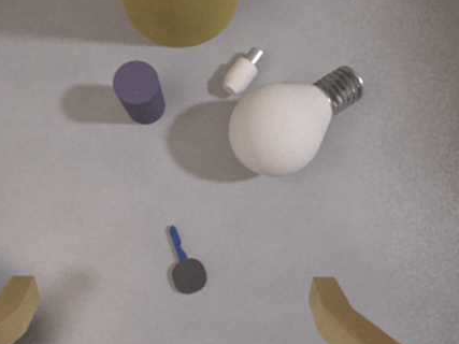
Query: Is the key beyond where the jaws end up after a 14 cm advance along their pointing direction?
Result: no
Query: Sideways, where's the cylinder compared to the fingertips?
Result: left: 2.7 cm
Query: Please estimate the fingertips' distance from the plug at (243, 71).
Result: 17.3 cm
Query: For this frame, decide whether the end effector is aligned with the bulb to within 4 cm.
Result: no
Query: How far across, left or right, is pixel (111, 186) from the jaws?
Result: left: 5.3 cm
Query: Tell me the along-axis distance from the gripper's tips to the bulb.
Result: 10.0 cm
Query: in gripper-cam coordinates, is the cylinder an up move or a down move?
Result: up
